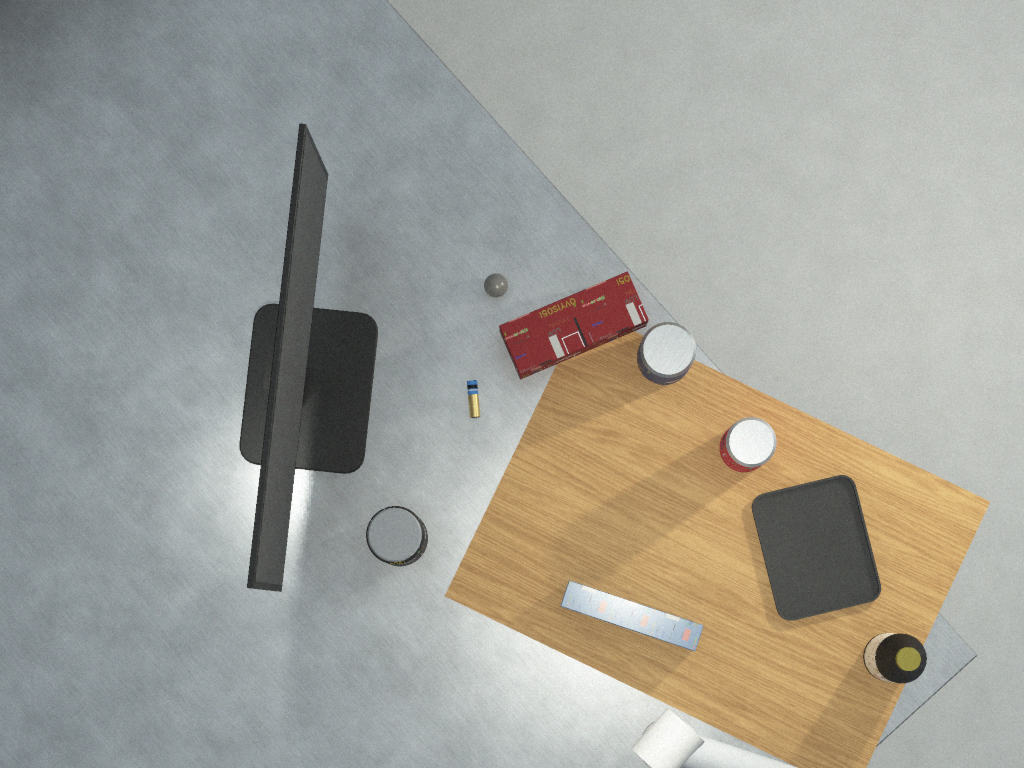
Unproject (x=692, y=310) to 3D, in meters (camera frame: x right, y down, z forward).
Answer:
(0.299, -0.122, 4.202)

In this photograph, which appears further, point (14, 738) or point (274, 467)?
point (14, 738)

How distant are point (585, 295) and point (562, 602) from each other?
0.41 metres

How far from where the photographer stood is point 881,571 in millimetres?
3417

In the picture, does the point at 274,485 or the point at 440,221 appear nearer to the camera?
the point at 274,485

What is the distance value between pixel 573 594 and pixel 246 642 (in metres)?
0.45

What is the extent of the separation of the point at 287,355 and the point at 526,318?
0.42 metres

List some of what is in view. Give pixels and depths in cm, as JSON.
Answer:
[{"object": "tray", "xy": [816, 547], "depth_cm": 341.7}, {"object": "monitor", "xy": [302, 378], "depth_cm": 329.1}]

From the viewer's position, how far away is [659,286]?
4.21m

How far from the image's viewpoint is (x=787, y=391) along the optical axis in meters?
4.19

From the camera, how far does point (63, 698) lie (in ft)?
11.18

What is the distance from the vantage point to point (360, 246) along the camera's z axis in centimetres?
346.3

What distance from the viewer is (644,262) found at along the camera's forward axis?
4210 mm

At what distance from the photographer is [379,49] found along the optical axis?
3.49 meters

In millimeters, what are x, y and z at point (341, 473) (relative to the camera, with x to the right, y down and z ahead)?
(-230, 121, 3431)

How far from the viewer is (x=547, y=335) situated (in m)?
3.37

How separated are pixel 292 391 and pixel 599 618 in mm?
529

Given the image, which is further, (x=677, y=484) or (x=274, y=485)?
(x=677, y=484)
